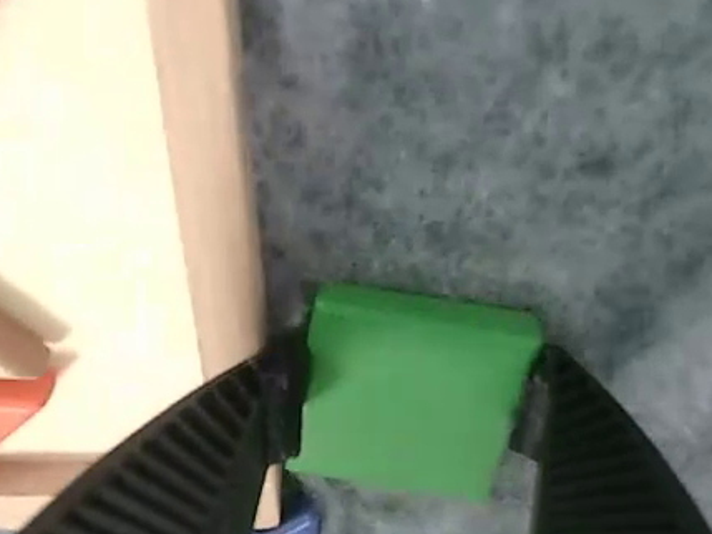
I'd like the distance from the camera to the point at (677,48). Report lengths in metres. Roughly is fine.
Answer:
0.10 metres.
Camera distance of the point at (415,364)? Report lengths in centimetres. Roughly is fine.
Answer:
12 centimetres.
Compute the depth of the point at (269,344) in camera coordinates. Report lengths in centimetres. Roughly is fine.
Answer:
12 centimetres.
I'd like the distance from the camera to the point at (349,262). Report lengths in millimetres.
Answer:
118 millimetres.
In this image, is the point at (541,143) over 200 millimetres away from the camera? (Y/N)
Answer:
N.
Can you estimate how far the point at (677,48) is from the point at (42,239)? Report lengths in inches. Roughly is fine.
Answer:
4 inches.
